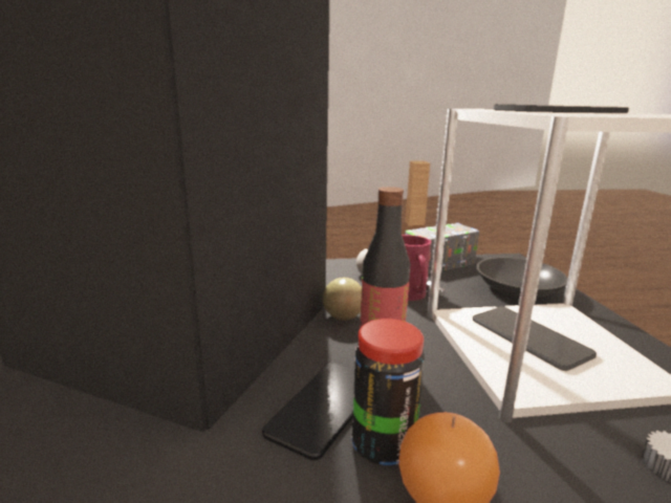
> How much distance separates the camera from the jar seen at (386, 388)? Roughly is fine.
approximately 38 centimeters
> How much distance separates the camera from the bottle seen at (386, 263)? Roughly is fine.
approximately 52 centimeters
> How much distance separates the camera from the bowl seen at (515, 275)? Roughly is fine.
approximately 86 centimeters
